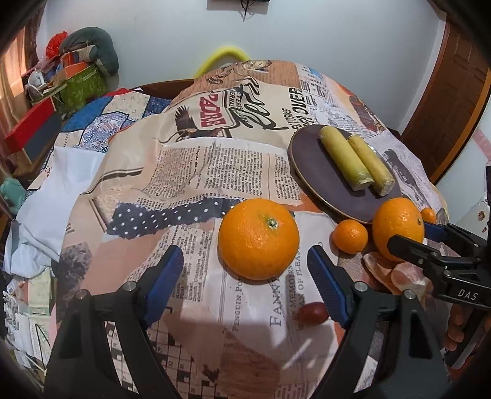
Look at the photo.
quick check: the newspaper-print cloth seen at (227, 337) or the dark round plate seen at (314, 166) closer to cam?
The newspaper-print cloth

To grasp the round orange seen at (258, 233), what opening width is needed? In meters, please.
0.059 m

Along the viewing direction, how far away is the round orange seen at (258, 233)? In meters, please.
0.123 m

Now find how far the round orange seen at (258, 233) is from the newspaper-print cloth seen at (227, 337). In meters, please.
0.083 m

